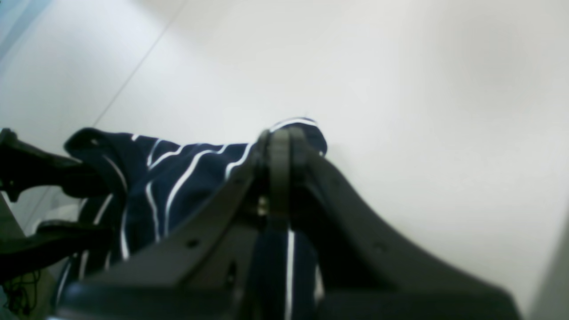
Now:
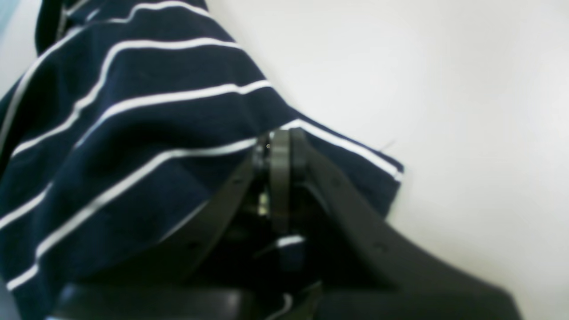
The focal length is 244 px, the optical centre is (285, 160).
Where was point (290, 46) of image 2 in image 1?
[332, 99]
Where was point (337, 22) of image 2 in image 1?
[362, 91]
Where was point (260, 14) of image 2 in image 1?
[313, 76]
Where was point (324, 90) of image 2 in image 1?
[352, 129]
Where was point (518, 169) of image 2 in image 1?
[453, 182]
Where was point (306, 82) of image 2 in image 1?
[341, 122]
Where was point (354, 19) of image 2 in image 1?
[372, 91]
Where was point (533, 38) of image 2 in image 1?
[463, 118]
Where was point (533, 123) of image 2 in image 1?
[461, 160]
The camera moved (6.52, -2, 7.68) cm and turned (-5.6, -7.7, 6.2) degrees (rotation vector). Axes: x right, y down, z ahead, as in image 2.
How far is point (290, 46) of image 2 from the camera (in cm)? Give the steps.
Same point in image 1: (332, 99)
Lens distortion: small
Without the rotation = (332, 99) rotated by (5.6, 7.7, -6.2) degrees = (360, 63)
Parallax in x = 360 - 290 = 70 px
Pixels from centre = 360 - 285 = 75 px
Depth = (focal length * move right - pixels from centre * move ahead) / parallax = (244 * 6.52 - 75 * 7.68) / 70 = (1590.88 - 576) / 70 = 1014.88 / 70 = 14.5 cm
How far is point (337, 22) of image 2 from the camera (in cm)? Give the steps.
Same point in image 1: (362, 91)
Lens distortion: small
Without the rotation = (362, 91) rotated by (5.6, 7.7, -6.2) degrees = (393, 49)
Parallax in x = 393 - 337 = 56 px
Pixels from centre = 393 - 285 = 108 px
Depth = (focal length * move right - pixels from centre * move ahead) / parallax = (244 * 6.52 - 108 * 7.68) / 56 = (1590.88 - 829.44) / 56 = 761.44 / 56 = 13.6 cm
